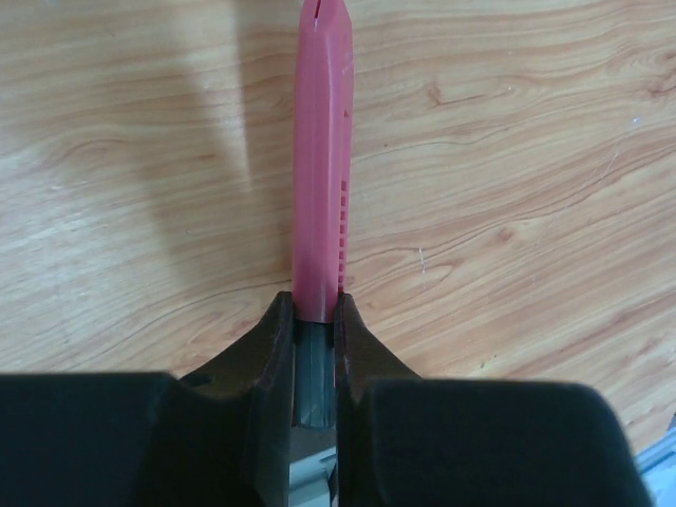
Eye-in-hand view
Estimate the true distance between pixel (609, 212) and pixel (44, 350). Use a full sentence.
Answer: The actual distance between pixel (609, 212) and pixel (44, 350) is close to 10.5 inches.
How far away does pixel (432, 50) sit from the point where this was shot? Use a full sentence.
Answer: The distance from the camera to pixel (432, 50) is 5.5 inches.
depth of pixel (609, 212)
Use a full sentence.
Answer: The camera is separated from pixel (609, 212) by 8.8 inches.
